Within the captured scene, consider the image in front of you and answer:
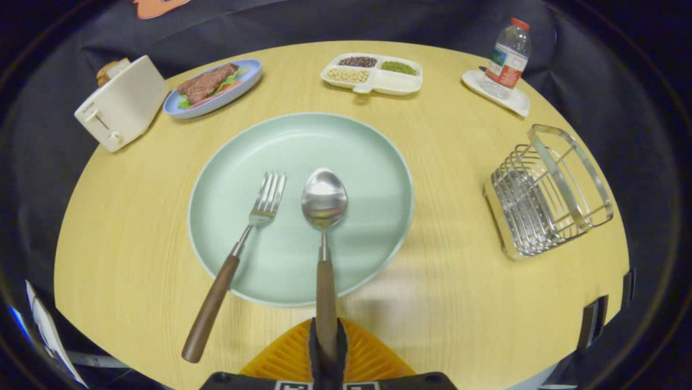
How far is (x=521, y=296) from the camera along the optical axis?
148 millimetres

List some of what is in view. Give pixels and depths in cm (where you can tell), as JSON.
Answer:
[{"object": "desk", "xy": [458, 301], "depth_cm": 15.4}, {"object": "small white tray", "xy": [501, 96], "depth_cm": 31.4}, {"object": "spoon", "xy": [324, 243], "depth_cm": 16.9}, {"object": "fork", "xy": [236, 261], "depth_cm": 15.0}, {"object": "wire cutlery holder", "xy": [547, 193]}, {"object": "green plate", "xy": [366, 164], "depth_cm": 22.5}]

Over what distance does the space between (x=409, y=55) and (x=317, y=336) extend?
594mm

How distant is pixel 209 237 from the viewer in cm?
17.7

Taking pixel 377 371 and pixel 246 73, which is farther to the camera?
pixel 246 73

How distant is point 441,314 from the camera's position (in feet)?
0.488

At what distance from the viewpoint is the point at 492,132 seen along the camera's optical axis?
272 mm

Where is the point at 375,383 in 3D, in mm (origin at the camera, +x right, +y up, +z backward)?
(12, -76, -55)

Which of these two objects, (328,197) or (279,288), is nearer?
(279,288)

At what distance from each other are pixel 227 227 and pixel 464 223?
218 millimetres

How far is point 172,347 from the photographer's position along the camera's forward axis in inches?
4.76

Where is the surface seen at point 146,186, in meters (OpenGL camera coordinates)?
(-0.277, 0.024, -0.234)

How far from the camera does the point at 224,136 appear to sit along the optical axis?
0.276 m

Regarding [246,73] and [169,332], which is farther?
[246,73]

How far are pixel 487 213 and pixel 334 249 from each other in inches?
6.11

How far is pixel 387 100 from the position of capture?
307 mm

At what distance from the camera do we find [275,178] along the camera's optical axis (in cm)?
22.0

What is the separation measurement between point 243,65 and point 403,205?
46.1 centimetres
